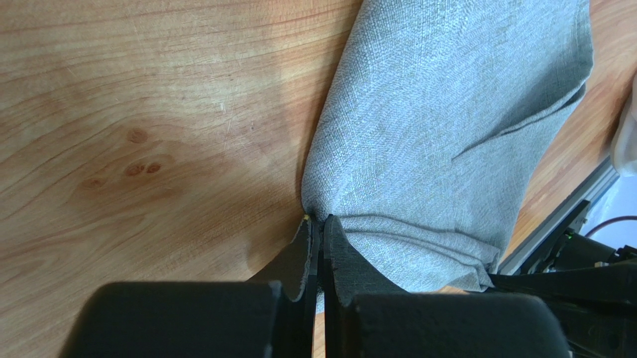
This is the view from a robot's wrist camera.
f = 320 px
| required lateral move for the cloth located at (x=456, y=91) | right |
| gripper advance to level with the cloth located at (x=456, y=91) | 0.073 m |
